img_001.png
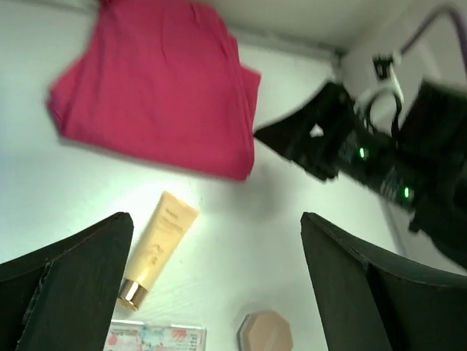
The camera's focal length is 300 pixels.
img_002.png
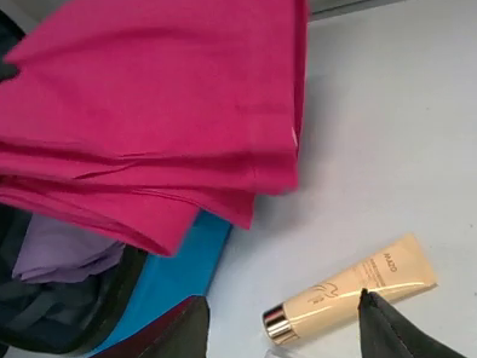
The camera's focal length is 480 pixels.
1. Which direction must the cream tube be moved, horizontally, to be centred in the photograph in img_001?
Right
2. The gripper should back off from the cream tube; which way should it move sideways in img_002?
Left
